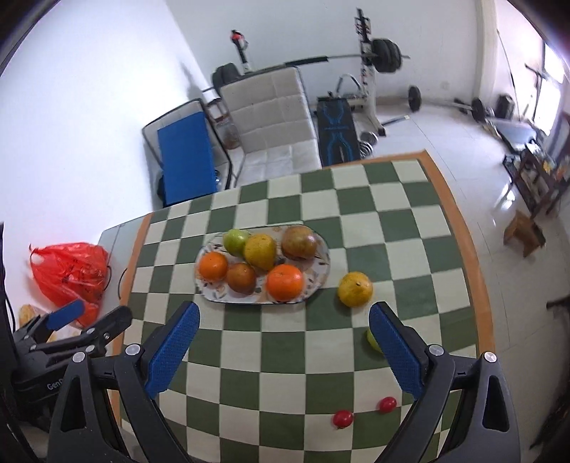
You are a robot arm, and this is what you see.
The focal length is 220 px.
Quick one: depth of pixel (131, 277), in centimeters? about 52.1 cm
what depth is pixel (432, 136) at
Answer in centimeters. about 144.5 cm
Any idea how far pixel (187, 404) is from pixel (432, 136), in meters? about 2.261 m
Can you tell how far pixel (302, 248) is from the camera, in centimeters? about 35.9 cm
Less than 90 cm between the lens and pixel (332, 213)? yes
